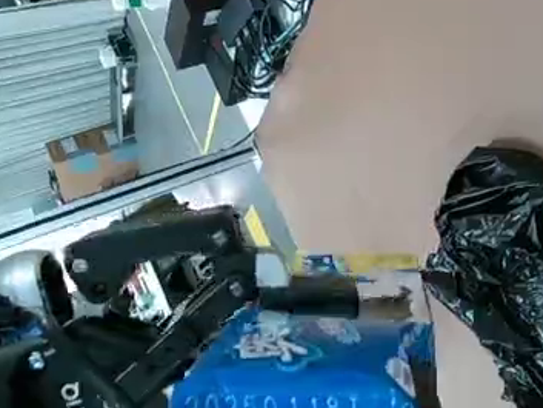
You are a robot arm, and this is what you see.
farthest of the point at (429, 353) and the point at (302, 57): The point at (302, 57)
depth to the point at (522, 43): 56.4 centimetres
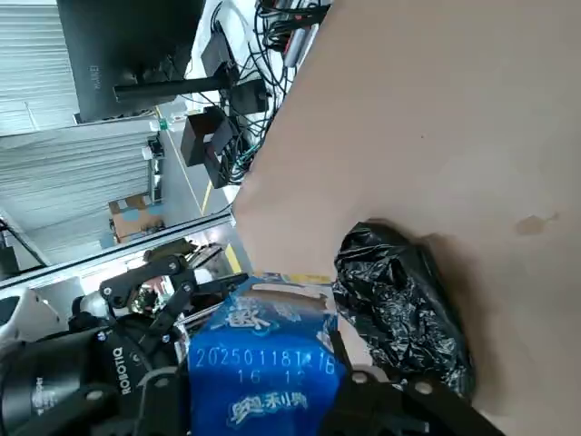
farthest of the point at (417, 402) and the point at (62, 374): The point at (62, 374)
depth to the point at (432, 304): 55.3 centimetres
